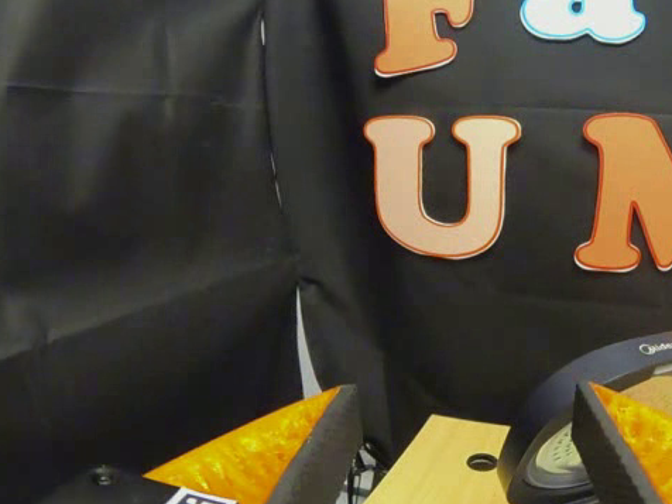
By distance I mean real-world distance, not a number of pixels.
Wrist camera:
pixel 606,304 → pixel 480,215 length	12.1 in
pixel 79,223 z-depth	24.5 in
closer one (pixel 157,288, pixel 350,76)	pixel 157,288
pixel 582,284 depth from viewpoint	28.8 in
